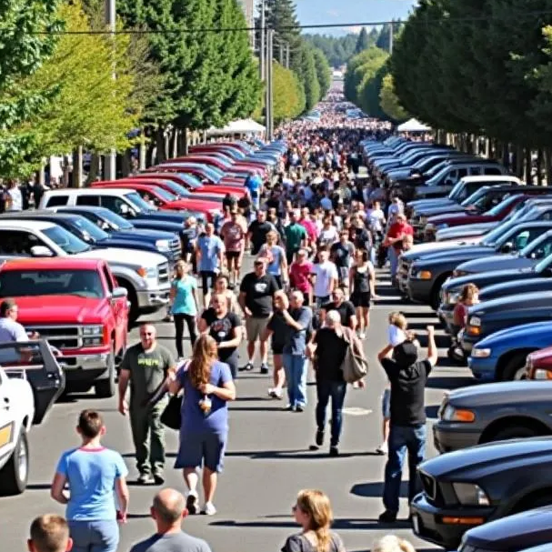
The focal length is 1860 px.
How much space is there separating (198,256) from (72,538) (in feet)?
67.3

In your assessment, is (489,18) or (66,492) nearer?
(66,492)

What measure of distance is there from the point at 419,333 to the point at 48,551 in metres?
22.3

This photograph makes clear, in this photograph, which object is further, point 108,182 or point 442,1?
point 442,1

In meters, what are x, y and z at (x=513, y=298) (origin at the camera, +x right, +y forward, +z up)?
(3.18, 25.00, -0.30)

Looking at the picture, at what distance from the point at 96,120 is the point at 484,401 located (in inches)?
1339

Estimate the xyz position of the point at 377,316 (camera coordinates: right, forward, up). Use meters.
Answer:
(1.81, 33.11, -0.71)

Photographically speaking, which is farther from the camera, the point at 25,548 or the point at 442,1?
the point at 442,1

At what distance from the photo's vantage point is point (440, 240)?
39235 millimetres

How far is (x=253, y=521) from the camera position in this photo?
51.1 feet

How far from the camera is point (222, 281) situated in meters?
21.4

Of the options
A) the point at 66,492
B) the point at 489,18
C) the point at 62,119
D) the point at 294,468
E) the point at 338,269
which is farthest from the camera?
the point at 489,18

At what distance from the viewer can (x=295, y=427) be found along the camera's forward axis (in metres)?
20.9

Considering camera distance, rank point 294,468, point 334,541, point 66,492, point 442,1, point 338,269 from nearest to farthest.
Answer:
point 334,541 < point 66,492 < point 294,468 < point 338,269 < point 442,1

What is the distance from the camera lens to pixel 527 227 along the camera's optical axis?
33326 mm

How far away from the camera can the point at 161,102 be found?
243ft

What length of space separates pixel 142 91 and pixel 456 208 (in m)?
21.7

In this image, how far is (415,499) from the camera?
44.7 feet

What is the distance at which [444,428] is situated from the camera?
16.0m

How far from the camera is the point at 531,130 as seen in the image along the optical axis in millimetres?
60938

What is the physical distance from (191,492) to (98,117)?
34059mm

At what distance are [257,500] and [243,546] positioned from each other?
2086mm

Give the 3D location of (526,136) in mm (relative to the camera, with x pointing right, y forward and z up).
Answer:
(8205, 61156, 4570)
